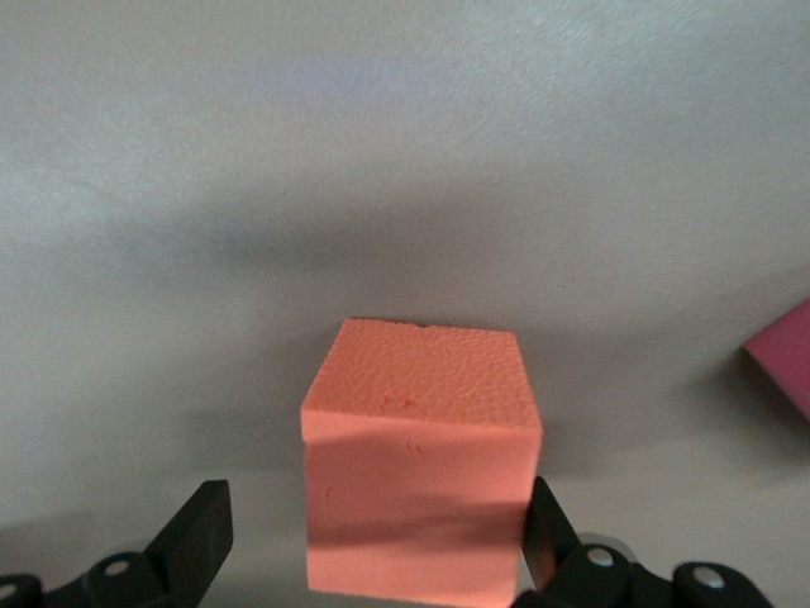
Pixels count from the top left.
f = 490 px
(1) Could you tell me the side and height adjustment to line the gripper up with the orange block @ (420, 421)?
1: 1.3cm to the right; 3.7cm up
2: 1.3cm to the right; 3.7cm down
Solution: 1
(2) tool tip to the pink block @ (780, 348), distance please
1: 3.4cm
2: 13.6cm
3: 6.8cm
Solution: 2
(3) Say the depth of the orange block @ (420, 421).
1: 7.3cm
2: 11.8cm
Solution: 2
